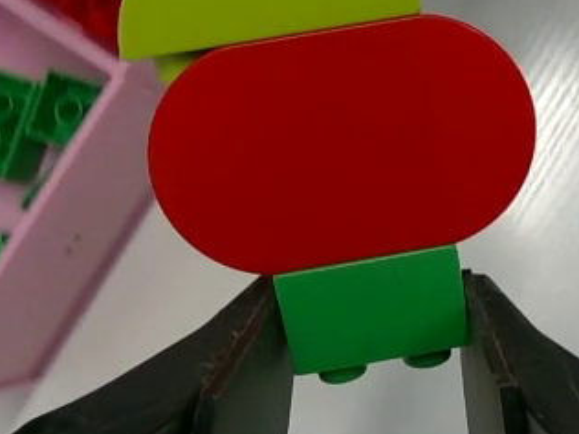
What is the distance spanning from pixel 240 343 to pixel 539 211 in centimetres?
22.3

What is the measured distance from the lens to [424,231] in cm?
11.7

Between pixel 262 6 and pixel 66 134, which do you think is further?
pixel 66 134

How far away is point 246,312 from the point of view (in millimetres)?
121

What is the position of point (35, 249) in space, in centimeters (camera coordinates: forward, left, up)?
(29.4, 9.5, -1.2)

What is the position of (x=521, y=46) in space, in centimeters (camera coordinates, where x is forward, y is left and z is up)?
(30.5, -10.2, 7.6)

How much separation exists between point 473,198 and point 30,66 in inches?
12.12

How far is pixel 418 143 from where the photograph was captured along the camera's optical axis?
0.111 metres

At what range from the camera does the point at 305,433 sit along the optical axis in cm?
31.9

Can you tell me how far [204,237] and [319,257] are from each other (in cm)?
1.9

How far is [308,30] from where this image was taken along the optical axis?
0.355 feet

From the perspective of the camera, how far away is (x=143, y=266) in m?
0.348

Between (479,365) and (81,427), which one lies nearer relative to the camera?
(81,427)

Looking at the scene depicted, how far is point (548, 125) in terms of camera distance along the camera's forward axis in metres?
0.298

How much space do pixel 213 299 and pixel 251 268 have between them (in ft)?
0.720

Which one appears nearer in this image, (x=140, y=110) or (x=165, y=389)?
(x=165, y=389)

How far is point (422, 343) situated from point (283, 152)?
4.2cm

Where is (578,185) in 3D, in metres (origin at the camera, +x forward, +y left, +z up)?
(0.293, -0.123, 0.013)

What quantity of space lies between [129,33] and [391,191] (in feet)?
0.152

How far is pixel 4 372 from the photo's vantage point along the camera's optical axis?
1.085 ft

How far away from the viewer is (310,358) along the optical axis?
12.9 cm

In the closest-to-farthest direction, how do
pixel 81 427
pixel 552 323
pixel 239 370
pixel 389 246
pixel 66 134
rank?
pixel 81 427
pixel 239 370
pixel 389 246
pixel 552 323
pixel 66 134

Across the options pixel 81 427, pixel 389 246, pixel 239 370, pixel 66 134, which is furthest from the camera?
pixel 66 134
